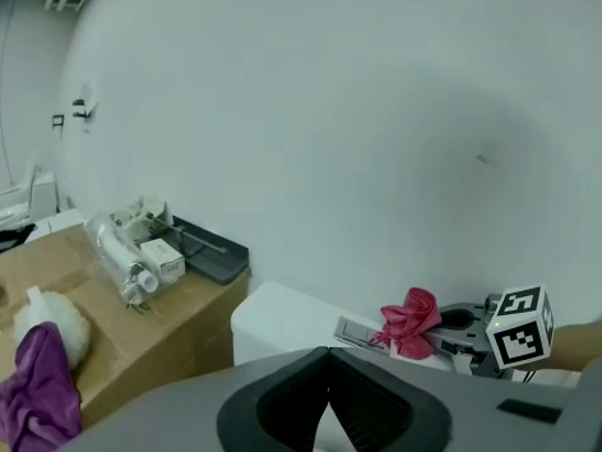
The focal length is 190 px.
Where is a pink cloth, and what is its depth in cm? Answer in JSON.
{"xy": [411, 321], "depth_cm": 27.3}
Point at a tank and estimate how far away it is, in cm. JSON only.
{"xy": [288, 318], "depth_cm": 27.8}
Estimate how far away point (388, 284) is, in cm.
39.8
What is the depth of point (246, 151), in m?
0.379
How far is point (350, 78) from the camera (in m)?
0.283
